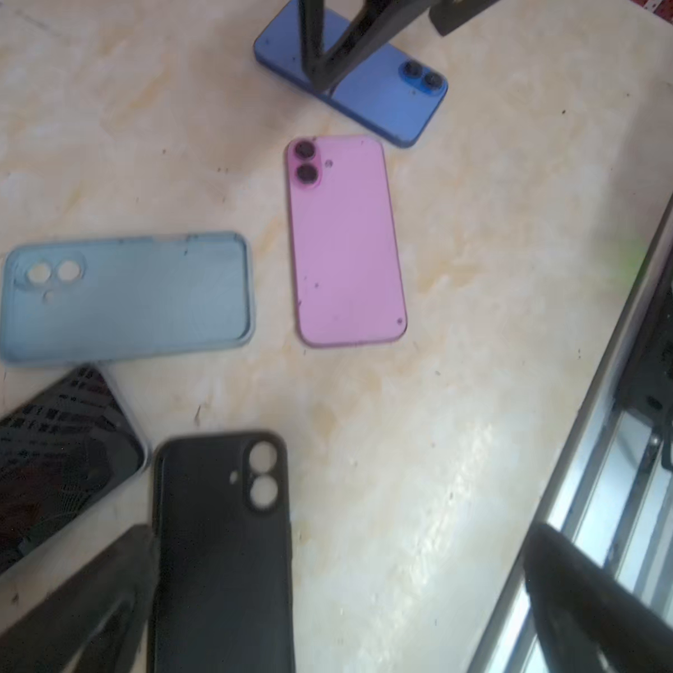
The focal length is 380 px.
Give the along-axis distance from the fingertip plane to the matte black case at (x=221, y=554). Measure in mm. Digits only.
75
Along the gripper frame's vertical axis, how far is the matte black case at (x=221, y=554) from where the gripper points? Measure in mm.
down: 107
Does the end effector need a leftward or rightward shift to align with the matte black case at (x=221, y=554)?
left
